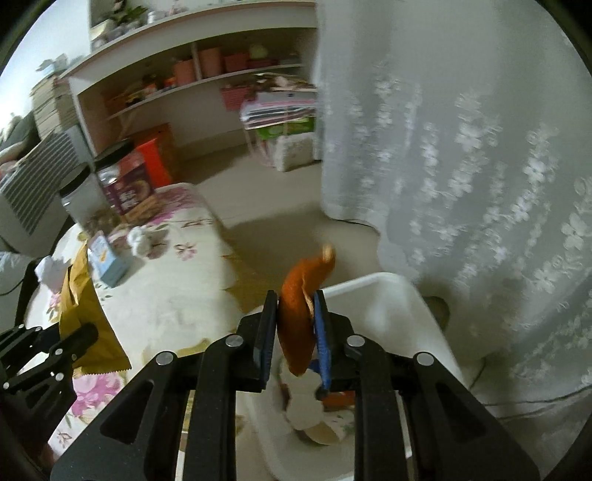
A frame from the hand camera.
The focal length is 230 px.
The curled orange peel at pixel (296, 326) is at a depth of 10 centimetres.
Depth-wise, of pixel (111, 195) and pixel (127, 107), the nearer is pixel (111, 195).
From where the picture was taken, pixel (305, 292) is about 11 centimetres away.
